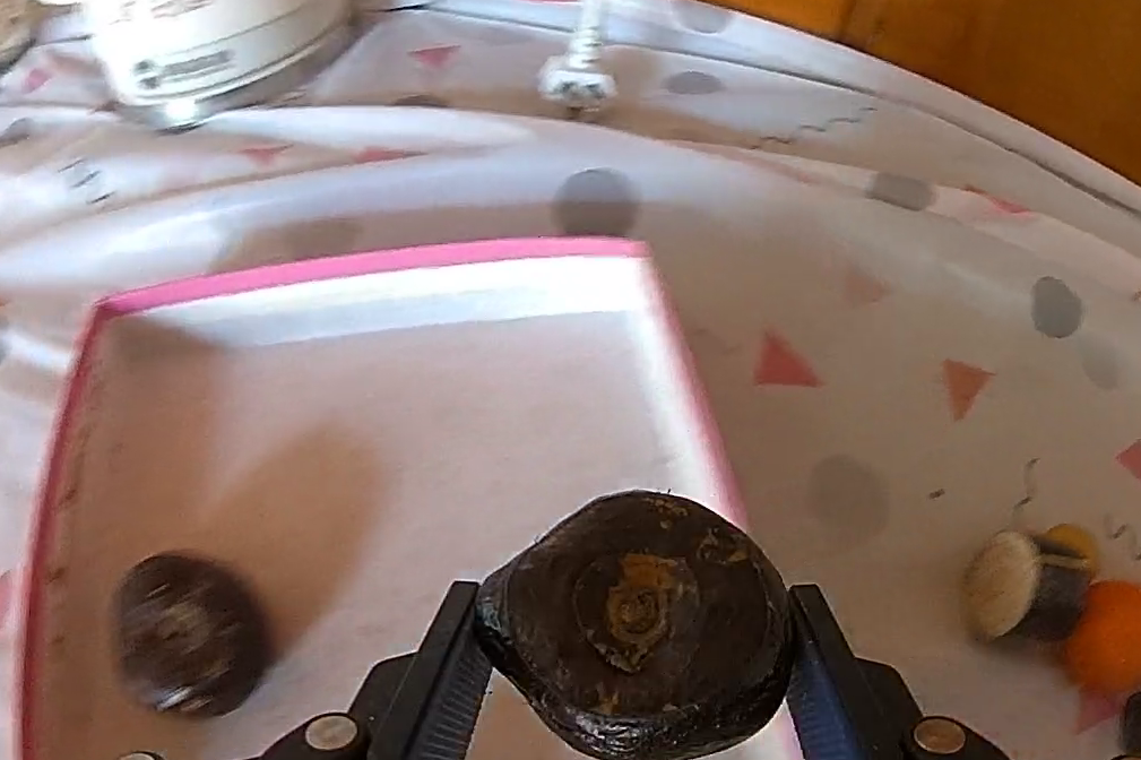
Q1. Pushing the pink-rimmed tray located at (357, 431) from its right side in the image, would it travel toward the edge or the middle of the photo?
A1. the edge

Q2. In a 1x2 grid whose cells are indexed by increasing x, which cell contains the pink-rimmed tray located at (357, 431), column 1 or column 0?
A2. column 0

